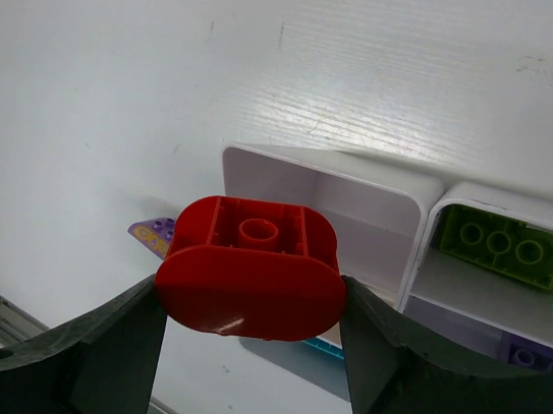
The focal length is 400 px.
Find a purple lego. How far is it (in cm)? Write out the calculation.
Location: (153, 233)
Opposite edges: (144, 245), (167, 218)
Span in the image = √((167 − 144)² + (245 − 218)²) = 35 px
Real span ≈ 3.3 cm
Distance = focal length × real span / span in the image = 400 × 3.3 / 35 = 37.7 cm
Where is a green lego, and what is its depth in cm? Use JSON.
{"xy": [529, 253], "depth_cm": 21.8}
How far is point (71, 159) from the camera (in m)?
0.428
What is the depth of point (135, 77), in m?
0.368
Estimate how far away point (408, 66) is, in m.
0.263
